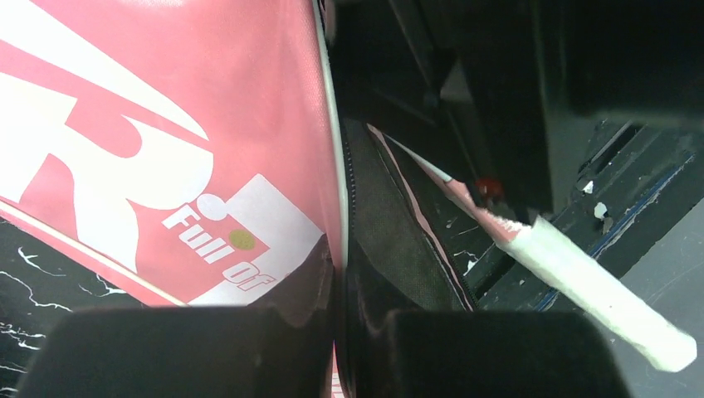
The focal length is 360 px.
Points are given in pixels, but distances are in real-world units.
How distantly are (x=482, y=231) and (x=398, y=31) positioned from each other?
9.00 inches

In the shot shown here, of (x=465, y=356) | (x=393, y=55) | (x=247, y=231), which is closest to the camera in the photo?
(x=465, y=356)

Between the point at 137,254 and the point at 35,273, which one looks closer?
the point at 137,254

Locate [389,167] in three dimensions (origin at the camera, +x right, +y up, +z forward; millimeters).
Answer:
(29, 24, 238)

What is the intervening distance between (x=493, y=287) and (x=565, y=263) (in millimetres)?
146

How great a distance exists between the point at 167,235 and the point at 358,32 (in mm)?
135

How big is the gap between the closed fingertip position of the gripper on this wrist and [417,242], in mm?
91

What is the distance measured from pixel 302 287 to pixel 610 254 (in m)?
0.35

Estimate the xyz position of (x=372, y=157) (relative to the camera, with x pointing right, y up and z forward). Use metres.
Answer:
(0.018, 0.030, 0.234)

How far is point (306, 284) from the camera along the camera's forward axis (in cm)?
9.2

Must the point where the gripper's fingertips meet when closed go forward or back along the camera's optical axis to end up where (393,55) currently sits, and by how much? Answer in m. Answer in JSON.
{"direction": "back", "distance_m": 0.055}

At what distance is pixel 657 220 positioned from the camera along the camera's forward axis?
0.33 metres

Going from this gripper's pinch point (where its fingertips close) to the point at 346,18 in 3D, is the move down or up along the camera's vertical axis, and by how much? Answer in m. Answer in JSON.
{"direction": "up", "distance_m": 0.065}

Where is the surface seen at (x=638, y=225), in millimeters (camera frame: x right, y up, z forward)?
(267, -20, 324)

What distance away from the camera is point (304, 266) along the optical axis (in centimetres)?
10.7

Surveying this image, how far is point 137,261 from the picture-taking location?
18.4cm

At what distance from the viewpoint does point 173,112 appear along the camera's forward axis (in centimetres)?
14.5

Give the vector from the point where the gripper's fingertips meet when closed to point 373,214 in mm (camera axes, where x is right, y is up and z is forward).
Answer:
(20, 10, 80)

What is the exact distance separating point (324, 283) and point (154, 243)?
0.399ft

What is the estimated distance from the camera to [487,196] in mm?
88

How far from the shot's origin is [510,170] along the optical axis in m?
0.07

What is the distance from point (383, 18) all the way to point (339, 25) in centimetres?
1.5

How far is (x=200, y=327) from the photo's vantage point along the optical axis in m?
0.03

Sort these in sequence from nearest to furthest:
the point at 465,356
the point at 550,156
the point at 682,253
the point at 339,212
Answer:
the point at 465,356
the point at 550,156
the point at 339,212
the point at 682,253

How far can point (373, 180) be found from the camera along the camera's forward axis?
23.3 centimetres

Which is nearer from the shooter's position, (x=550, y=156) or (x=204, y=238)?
(x=550, y=156)

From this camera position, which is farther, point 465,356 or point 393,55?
point 393,55
